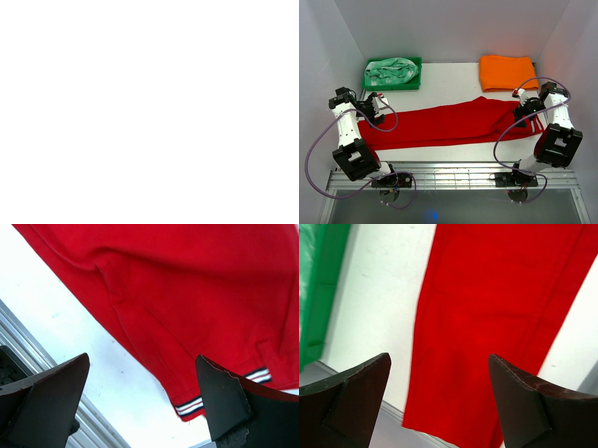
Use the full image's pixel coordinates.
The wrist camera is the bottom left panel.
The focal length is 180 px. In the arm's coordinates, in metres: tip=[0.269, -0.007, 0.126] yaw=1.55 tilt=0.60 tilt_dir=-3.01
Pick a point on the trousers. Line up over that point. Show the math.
Trousers: at (196, 280)
Where the gripper would land: (152, 332)
Gap right in the image ≈ 0.051 m
Gap up in the image ≈ 0.063 m
Image right, in the arm's axes = (cos(yaw), sin(yaw)) = (cos(1.55), sin(1.55)) = (0.021, 1.000)
Image up, in the arm's axes = (-sin(yaw), cos(yaw)) = (-1.000, 0.021)
Move = gap right × image right + gap up × image up = 0.051 × (0.021, 1.000) + 0.063 × (-1.000, 0.021) = (-0.062, 0.052) m
New position = tip + move = (0.269, -0.007) + (-0.062, 0.052) = (0.207, 0.045) m
Distance to move = √((-0.062)² + 0.052²) = 0.081 m
Lined up already (within 0.02 m)? 0.081 ≥ 0.02, so no
